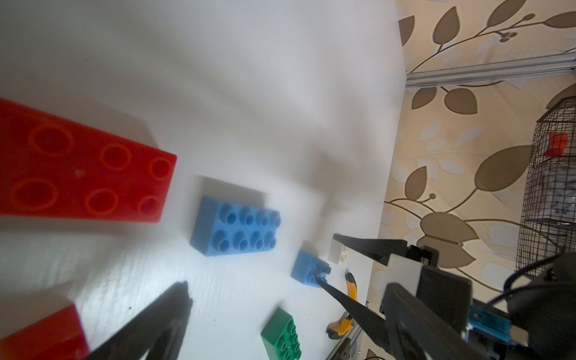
If a sideways scanning beam hits the green brick seen at x=279, y=335 after the red lego brick seen at x=75, y=171, is it travelling toward the left or right?
right
A laser rangefinder at the camera fires one pulse that strikes both the red lego brick seen at x=75, y=171 and the green brick seen at x=279, y=335. Does the reflection off the red lego brick seen at x=75, y=171 come back later?
no
Suppose the lens is sharp at the distance of the green brick seen at x=279, y=335. Is the red lego brick seen at x=75, y=171 blurry from being behind the focus or in front of the focus?
in front of the focus
If you number the objects in this photo along a horizontal line so that the green brick seen at x=279, y=335 gets a smaller number than the red lego brick seen at x=75, y=171, do you start counting from the left or right?
right
